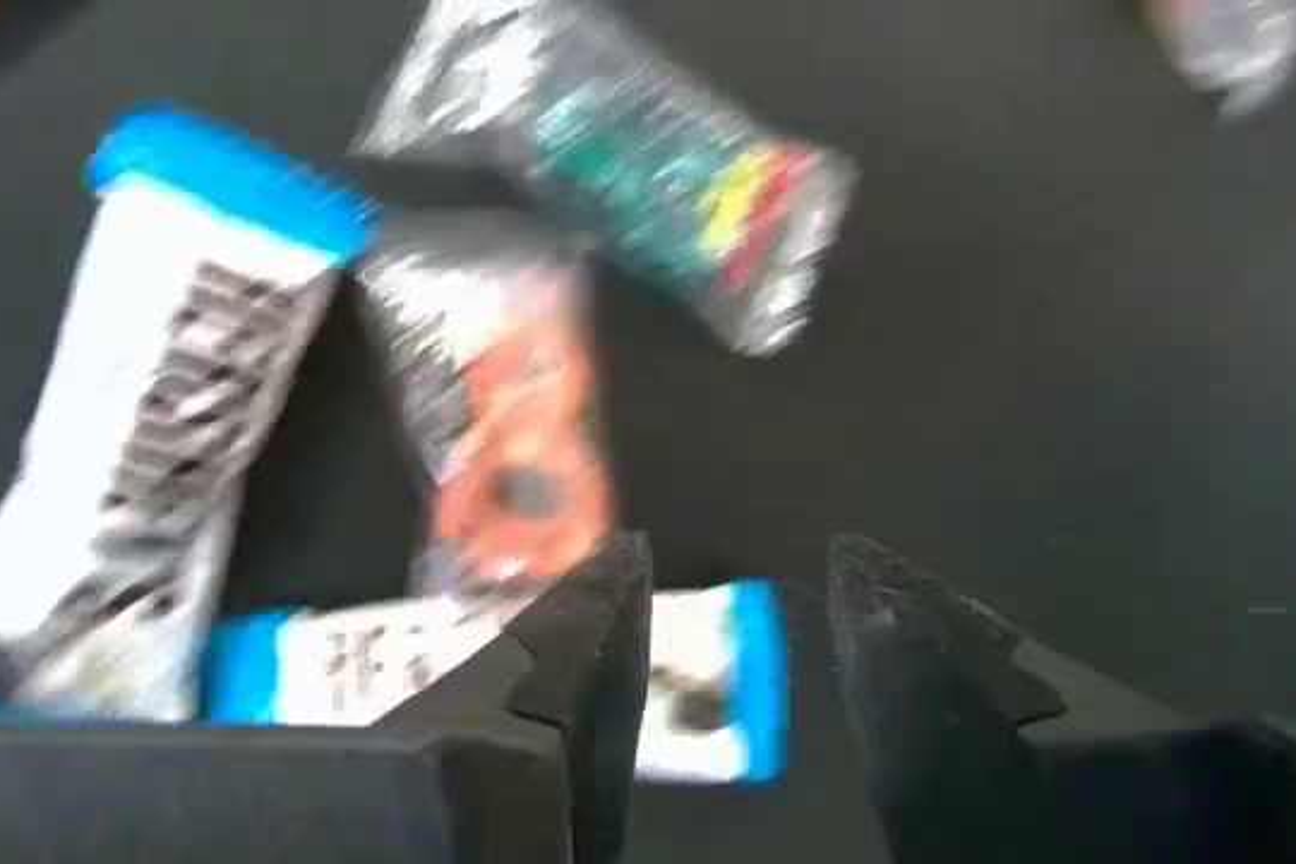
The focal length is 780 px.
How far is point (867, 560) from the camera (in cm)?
9.4
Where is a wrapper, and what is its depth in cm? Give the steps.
Pixel: (536, 92)
Edges: (410, 42), (818, 256)
Span in pixels = √((818 - 410)² + (256 - 42)²) = 461 px
Real span ≈ 7.7 cm
Depth = focal length · real span / span in pixels = 780 · 7.7 / 461 = 13.0 cm
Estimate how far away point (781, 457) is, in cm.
15.3
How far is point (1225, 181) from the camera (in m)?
0.189
